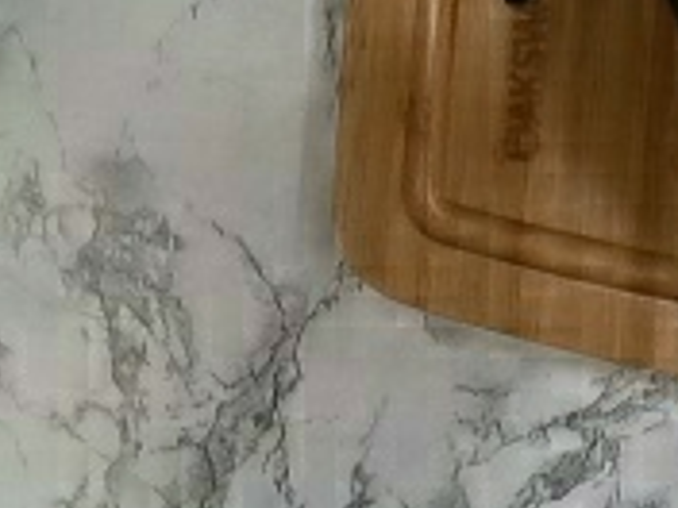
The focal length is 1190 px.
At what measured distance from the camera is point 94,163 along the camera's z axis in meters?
0.290

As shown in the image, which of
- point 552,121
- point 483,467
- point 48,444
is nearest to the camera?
point 552,121

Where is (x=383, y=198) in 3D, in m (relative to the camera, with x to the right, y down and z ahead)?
(0.009, -0.012, 0.256)

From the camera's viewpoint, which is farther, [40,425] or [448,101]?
[40,425]

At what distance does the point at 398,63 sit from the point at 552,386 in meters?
0.081

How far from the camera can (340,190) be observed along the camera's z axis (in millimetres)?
258

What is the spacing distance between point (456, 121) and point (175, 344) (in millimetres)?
87

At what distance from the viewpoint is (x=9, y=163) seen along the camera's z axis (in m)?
0.295

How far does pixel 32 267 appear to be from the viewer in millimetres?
293

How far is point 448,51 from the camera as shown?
25.6cm

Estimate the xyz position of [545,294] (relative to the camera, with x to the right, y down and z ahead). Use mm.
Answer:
(44, 9, 250)

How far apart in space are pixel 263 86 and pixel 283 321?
5.5 centimetres

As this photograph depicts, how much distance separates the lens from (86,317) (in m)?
0.291

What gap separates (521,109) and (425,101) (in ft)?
0.069

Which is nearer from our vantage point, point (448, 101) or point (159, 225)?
point (448, 101)

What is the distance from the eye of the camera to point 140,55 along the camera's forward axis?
0.288m

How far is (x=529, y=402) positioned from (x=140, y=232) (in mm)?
100

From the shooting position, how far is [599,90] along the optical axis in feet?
0.816

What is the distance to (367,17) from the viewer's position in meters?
0.257

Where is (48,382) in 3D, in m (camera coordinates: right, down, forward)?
(-0.068, 0.030, 0.293)

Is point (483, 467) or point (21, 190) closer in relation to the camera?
point (483, 467)

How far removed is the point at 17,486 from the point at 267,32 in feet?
0.402

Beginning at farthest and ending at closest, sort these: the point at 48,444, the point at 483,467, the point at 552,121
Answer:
the point at 48,444, the point at 483,467, the point at 552,121
